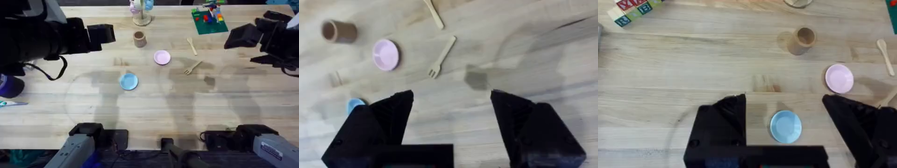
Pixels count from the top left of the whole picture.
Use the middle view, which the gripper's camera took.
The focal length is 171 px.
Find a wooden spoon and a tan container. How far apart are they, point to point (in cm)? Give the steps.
Wooden spoon: at (434, 13), depth ~ 38.8 cm
Tan container: at (339, 31), depth ~ 42.6 cm
Gap across the image ~ 24.3 cm
Depth gap = 42.6 - 38.8 = 3.8 cm
Total distance = sqrt(gap across the image**2 + depth gap**2) = sqrt(24.3**2 + 3.8**2) = 24.6 cm
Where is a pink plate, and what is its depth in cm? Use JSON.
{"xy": [385, 55], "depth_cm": 44.7}
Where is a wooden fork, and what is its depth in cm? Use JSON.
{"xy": [442, 57], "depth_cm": 40.1}
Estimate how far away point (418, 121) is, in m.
0.453
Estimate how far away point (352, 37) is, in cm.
46.6
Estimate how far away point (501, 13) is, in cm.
34.9
